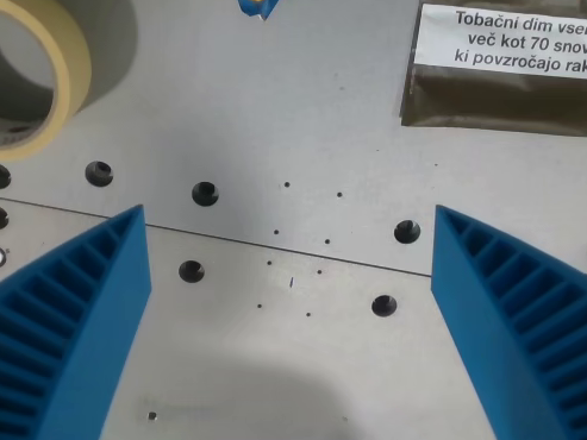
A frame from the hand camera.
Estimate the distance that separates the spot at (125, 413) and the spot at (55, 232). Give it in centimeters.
16.0
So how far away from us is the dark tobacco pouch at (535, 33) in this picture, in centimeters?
43.2
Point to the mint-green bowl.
Not found.
